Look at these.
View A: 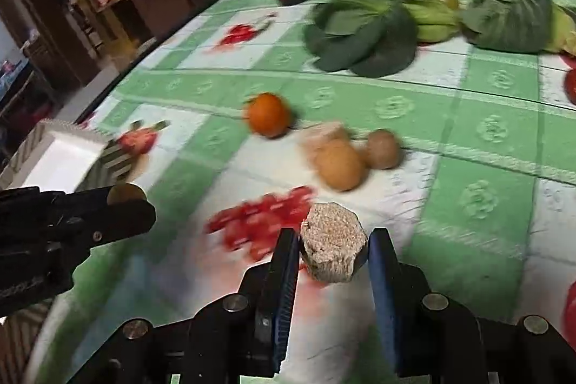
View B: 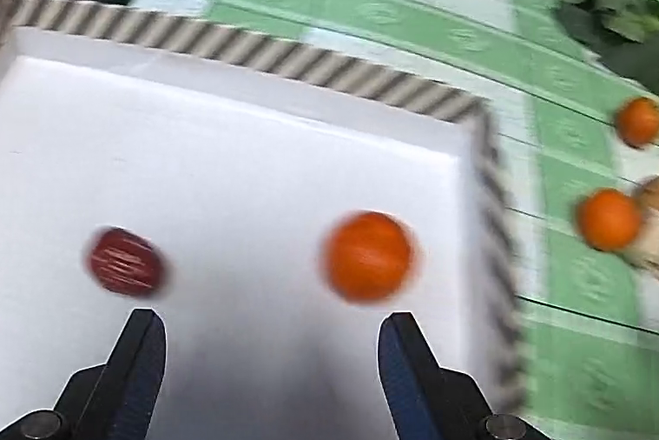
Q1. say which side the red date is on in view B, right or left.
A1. left

